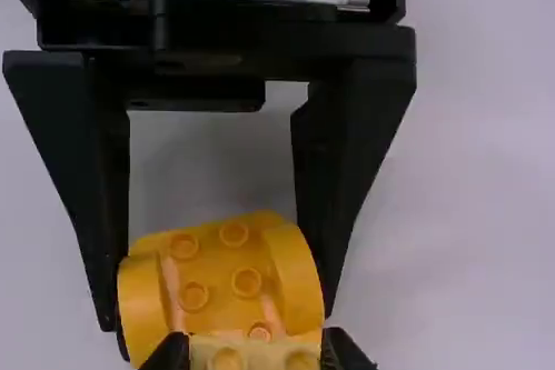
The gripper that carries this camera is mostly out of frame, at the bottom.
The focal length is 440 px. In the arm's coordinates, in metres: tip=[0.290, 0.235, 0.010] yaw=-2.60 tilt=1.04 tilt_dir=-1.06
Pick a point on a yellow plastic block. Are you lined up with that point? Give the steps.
Yellow plastic block: pixel (236, 277)
Where the gripper would land if it went straight down: (258, 358)
Offset right in the picture ≈ -0.006 m
Offset up in the picture ≈ 0.027 m
Picture right, in the arm's axes = (cos(yaw), sin(yaw)) = (cos(-2.60), sin(-2.60)) = (-0.857, -0.516)
Picture up, in the arm's axes = (-sin(yaw), cos(yaw)) = (0.516, -0.857)
Move = offset right × picture right + offset up × picture up = -0.006 × (-0.857, -0.516) + 0.027 × (0.516, -0.857) = (0.019, -0.020) m
New position = tip + move = (0.290, 0.235) + (0.019, -0.020) = (0.309, 0.215) m
Length of the move = √(0.019² + (-0.020)²) = 0.028 m
Lined up (within 0.02 m)? 0.028 ≥ 0.02, so no
